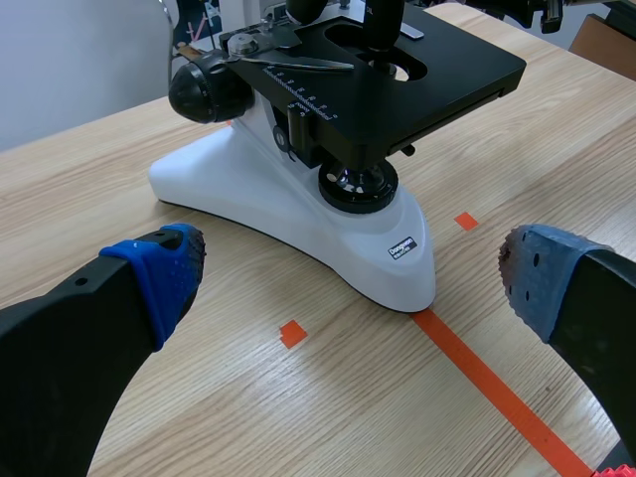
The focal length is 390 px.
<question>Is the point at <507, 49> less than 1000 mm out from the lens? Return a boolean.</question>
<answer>True</answer>
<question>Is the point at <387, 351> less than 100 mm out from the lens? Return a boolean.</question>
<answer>False</answer>
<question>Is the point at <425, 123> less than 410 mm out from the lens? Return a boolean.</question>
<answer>True</answer>
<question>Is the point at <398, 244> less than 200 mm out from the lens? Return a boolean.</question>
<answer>False</answer>
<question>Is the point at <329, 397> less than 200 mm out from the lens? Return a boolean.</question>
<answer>False</answer>
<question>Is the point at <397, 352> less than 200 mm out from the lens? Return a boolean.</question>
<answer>False</answer>
